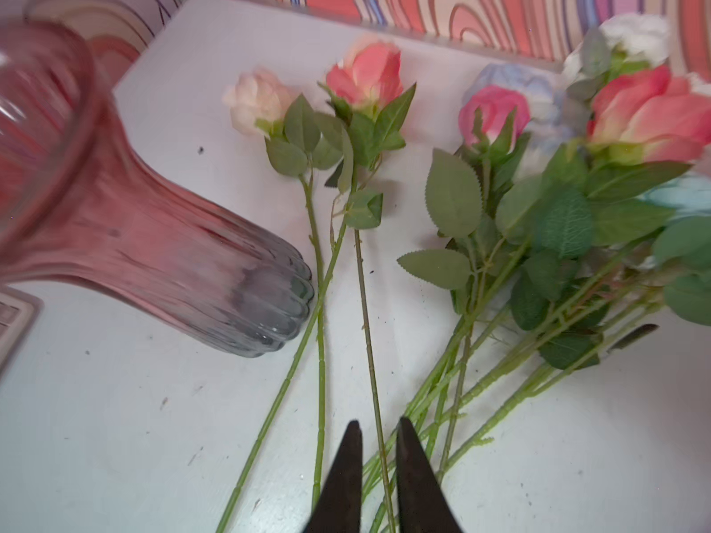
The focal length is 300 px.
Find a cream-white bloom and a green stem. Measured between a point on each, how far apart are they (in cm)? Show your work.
Cream-white bloom: pixel (259, 98), depth ≈ 31.2 cm
Green stem: pixel (336, 248), depth ≈ 29.8 cm
Offset across the image ≈ 16.9 cm
Depth offset = 31.2 - 29.8 = 1.4 cm
Distance = sqrt(offset across the image^2 + depth offset^2) = sqrt(16.9^2 + 1.4^2) = 17.0 cm
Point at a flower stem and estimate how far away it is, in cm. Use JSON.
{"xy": [360, 270], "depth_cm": 29.0}
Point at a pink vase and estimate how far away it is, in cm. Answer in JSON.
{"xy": [73, 215], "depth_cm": 9.1}
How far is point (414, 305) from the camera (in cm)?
27.4
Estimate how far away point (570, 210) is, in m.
0.205
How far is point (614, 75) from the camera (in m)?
0.270
